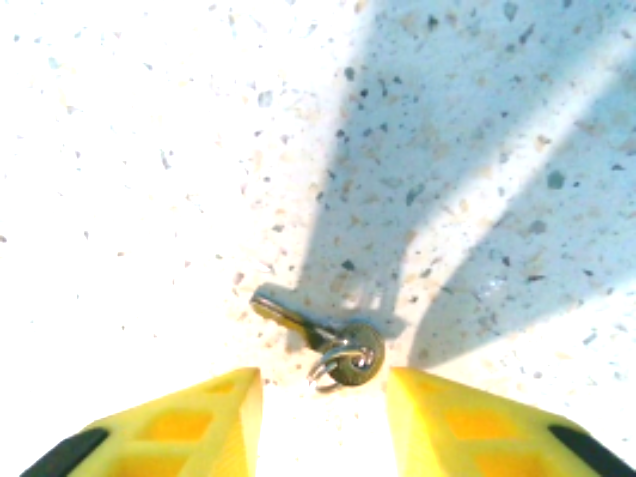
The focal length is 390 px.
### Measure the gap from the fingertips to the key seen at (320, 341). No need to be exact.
1cm

